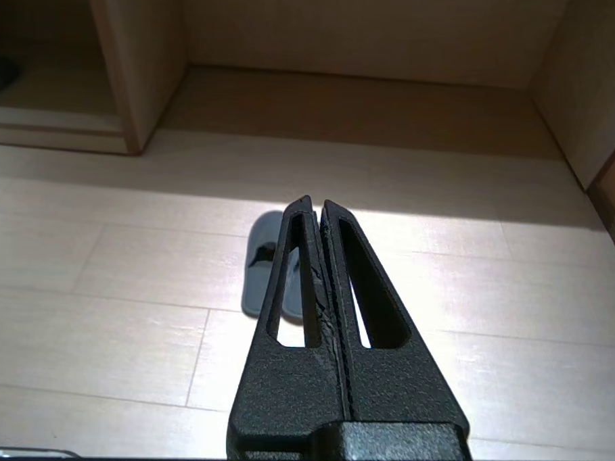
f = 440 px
Compare the depth of point (596, 271) and point (285, 103); which is closer to the camera? point (596, 271)
Can you see whether point (90, 99) or point (292, 63) is farther from the camera? point (292, 63)
Answer this for the image: point (120, 395) closer to the camera than point (557, 69)? yes
